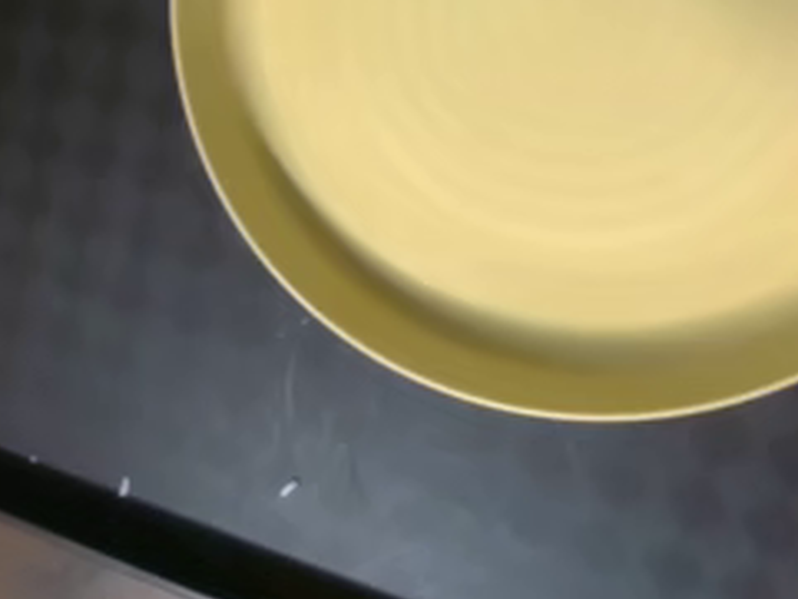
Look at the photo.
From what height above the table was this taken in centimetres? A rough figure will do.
26 cm
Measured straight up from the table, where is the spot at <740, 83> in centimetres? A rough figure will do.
0 cm
